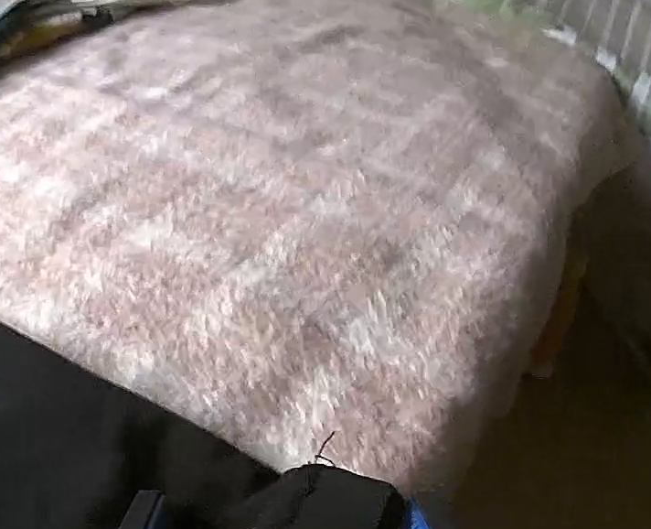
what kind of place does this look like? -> it looks like a room indoors, maybe a bedroom, with a covered bed or similar piece of furniture.
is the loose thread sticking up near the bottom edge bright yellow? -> no, the loose thread is dark, pretty much black.
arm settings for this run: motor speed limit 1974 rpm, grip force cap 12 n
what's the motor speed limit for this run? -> 1974 rpm
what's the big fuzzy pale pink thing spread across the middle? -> a fluffy blanket or throw
How far are the spot at 325,113 and the pinkish checked blanket at 253,189 from each other? Measure in cm. Roughly is fine. Answer in a sentence. -> distance from the spot at 325,113 to the pinkish checked blanket at 253,189 is roughly 7cm
